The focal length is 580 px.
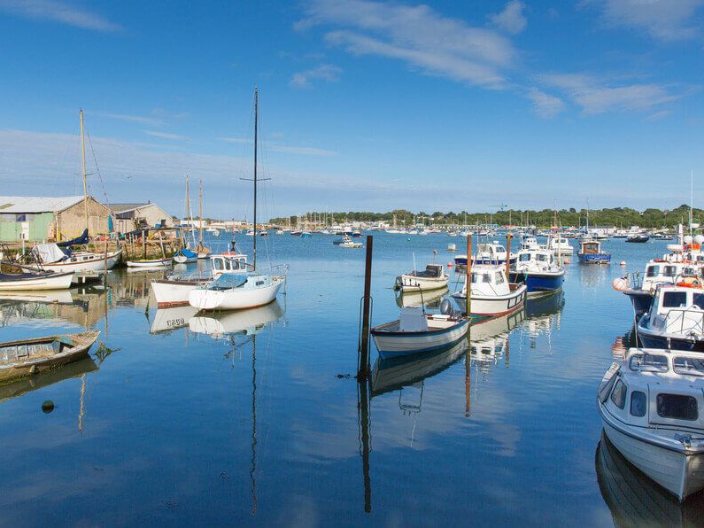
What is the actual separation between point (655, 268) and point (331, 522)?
2831cm

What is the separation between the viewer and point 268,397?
17.5 metres

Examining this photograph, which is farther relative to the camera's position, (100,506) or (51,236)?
(51,236)

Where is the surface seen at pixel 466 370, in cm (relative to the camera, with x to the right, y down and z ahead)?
(413, 387, 2131)

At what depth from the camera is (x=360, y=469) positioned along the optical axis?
42.0 ft

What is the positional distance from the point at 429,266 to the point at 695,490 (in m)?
34.9

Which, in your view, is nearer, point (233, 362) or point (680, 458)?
point (680, 458)

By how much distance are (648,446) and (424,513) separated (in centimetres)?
460

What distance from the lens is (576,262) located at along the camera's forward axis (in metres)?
80.6

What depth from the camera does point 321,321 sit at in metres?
30.6

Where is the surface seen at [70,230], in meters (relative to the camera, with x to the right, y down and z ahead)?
(-31.99, -3.76, 65.10)

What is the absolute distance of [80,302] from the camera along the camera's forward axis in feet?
120

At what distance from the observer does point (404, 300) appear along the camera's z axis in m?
39.6

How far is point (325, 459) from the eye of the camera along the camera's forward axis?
13.2 m

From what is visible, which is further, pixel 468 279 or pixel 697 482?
pixel 468 279

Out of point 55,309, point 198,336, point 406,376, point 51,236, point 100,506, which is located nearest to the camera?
point 100,506

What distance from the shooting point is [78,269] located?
46052mm

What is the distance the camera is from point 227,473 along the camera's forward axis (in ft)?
40.4

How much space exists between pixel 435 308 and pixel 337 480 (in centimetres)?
2522

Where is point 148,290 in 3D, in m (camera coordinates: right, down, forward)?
(-15.22, 1.96, 43.02)

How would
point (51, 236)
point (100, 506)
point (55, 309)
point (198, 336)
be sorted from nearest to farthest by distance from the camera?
point (100, 506)
point (198, 336)
point (55, 309)
point (51, 236)

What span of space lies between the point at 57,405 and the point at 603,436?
14688 mm

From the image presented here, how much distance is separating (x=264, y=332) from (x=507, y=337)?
11.4 m
